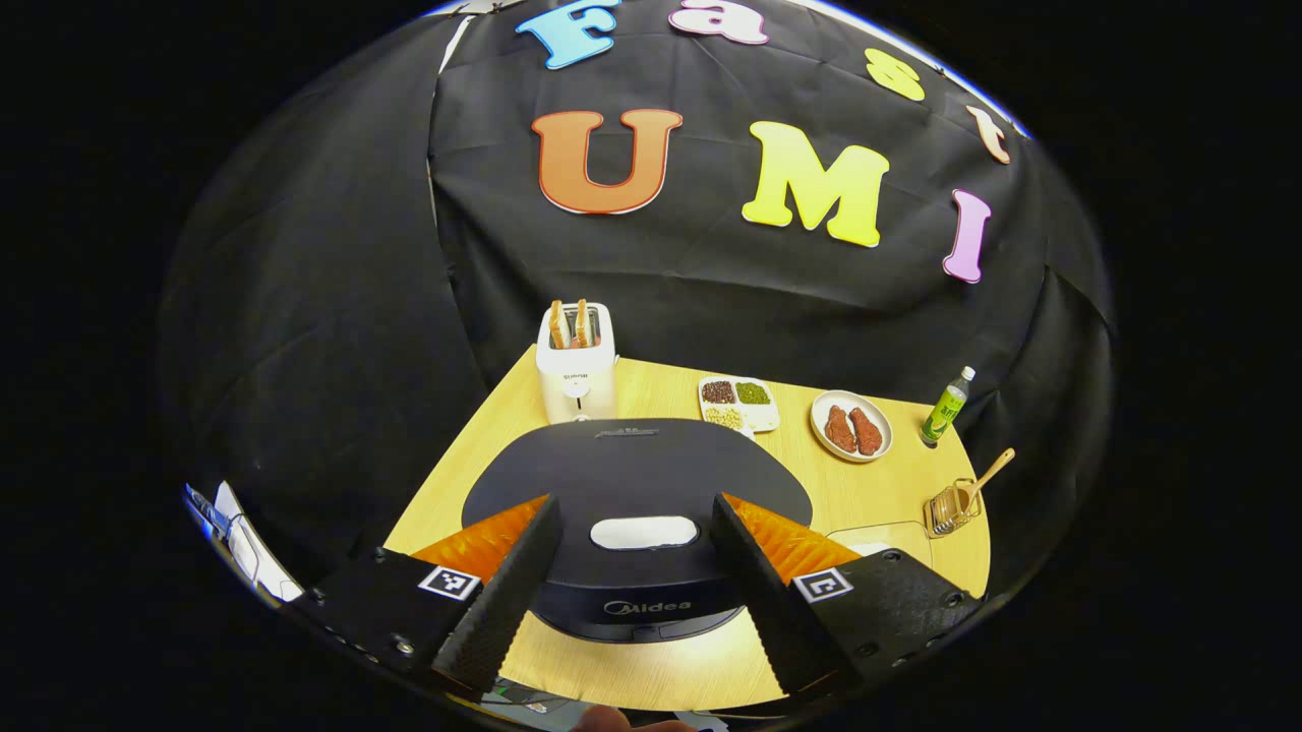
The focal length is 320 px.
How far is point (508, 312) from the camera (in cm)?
74.6
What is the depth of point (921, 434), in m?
0.500
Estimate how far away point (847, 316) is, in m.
0.646
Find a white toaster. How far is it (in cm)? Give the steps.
Pixel: (576, 364)
Edge pixels: (537, 365), (616, 359)
Span in the image = √((616 - 537)² + (365 - 359)²) = 79 px
Actual span ≈ 10.7 cm
Depth = focal length · actual span / span in the image = 320 · 10.7 / 79 = 43.3 cm
